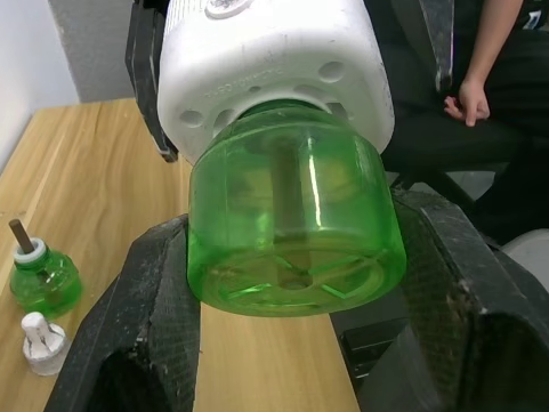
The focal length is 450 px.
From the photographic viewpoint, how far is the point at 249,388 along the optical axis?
26.9 cm

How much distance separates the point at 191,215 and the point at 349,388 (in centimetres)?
22.0

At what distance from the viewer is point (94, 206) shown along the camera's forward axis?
39.6cm

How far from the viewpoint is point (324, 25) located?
88mm

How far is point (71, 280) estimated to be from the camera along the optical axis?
1.017 feet

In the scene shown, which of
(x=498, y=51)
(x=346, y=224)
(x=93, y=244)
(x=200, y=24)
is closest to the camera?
(x=346, y=224)

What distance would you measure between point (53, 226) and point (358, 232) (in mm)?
361

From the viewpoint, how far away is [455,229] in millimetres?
77

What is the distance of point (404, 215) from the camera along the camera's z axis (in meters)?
0.09

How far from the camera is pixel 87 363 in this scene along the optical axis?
0.201ft

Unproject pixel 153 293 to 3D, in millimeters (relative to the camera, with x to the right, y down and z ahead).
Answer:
(-19, 14, 70)

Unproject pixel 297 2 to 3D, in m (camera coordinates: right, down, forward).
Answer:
(0.005, -0.042, 0.092)

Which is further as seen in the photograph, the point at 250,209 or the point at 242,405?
the point at 242,405

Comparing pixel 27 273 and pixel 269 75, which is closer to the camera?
pixel 269 75

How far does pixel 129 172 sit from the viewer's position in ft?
1.42

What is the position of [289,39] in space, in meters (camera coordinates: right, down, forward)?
(0.003, -0.033, 0.089)

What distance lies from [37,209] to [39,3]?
364mm

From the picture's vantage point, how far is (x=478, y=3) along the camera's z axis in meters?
0.91

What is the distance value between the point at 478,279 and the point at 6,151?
52.1 cm

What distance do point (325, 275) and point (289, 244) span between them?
1.4cm

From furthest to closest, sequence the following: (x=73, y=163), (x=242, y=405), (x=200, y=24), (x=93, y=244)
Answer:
(x=73, y=163), (x=93, y=244), (x=242, y=405), (x=200, y=24)

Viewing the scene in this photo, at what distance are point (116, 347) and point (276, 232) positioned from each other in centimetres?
3.1

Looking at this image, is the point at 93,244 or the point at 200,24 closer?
the point at 200,24
